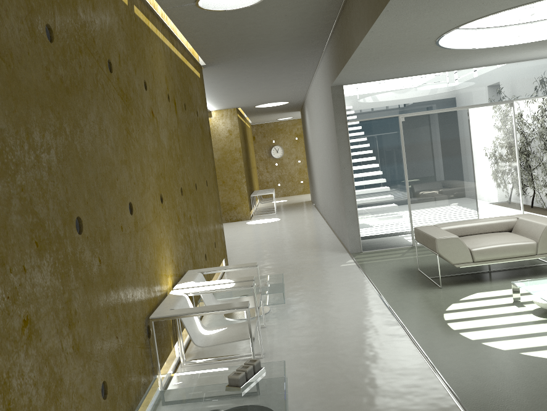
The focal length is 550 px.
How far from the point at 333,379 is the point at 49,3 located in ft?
10.2

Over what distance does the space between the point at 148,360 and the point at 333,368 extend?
143 centimetres

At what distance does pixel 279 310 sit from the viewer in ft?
20.0

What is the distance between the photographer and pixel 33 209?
237 centimetres

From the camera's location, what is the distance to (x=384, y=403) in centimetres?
360

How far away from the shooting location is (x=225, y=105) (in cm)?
1506

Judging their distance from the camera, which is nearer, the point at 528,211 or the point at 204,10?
the point at 204,10

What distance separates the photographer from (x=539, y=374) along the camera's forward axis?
3746 mm

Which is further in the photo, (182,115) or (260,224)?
(260,224)

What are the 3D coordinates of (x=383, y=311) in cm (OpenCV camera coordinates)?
(112, 108, 558)

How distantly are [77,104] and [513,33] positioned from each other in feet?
18.8

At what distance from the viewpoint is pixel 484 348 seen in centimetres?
431

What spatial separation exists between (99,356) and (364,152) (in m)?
6.56

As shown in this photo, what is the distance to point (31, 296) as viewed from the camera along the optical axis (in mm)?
2256

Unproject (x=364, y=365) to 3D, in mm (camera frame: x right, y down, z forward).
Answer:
(704, 1238, 4260)

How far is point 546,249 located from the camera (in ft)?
20.1

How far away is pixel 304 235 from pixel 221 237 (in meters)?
3.28

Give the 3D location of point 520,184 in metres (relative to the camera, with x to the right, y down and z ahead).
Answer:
(3.91, -0.33, 8.75)

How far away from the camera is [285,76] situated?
11133mm

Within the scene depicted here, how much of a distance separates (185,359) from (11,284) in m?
2.91

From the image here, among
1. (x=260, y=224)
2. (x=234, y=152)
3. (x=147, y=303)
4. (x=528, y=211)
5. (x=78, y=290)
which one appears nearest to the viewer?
(x=78, y=290)

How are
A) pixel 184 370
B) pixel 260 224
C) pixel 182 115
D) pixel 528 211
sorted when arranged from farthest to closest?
pixel 260 224, pixel 528 211, pixel 182 115, pixel 184 370
